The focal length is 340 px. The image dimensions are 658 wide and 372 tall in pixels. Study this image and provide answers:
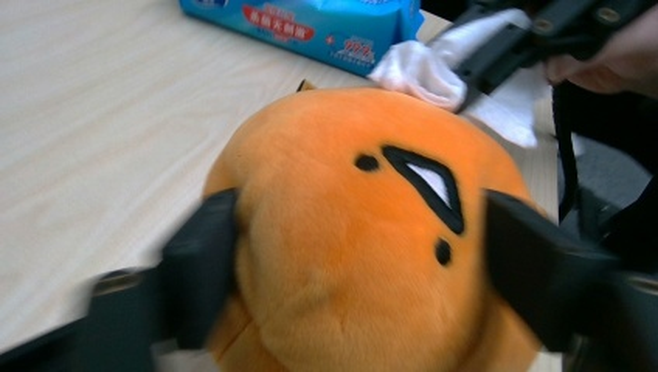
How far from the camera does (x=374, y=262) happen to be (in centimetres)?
6.9

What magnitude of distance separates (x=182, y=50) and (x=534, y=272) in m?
0.276

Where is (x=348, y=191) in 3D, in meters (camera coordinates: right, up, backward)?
(0.005, -0.001, -0.073)

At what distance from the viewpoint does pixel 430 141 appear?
0.090m

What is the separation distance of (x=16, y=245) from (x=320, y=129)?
6.05 inches

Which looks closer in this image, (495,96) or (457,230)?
(457,230)

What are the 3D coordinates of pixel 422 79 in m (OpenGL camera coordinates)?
(0.034, 0.038, -0.121)

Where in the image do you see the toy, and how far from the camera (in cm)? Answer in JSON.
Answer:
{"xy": [365, 233], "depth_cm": 7.0}

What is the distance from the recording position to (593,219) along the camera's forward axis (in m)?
1.172

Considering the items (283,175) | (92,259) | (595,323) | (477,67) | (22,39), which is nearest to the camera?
(595,323)

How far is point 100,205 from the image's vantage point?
16.6 cm

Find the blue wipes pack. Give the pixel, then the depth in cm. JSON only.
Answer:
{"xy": [311, 24], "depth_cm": 25.9}

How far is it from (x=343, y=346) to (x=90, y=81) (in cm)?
24.2

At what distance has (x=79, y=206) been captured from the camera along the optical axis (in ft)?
0.534

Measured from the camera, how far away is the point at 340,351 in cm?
6.6

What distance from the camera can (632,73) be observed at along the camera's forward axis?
0.624 feet

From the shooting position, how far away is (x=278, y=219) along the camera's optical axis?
0.235ft

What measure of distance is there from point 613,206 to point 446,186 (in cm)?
155.2

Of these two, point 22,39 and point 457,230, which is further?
point 22,39

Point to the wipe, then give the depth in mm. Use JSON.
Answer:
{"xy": [422, 70], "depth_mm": 119}
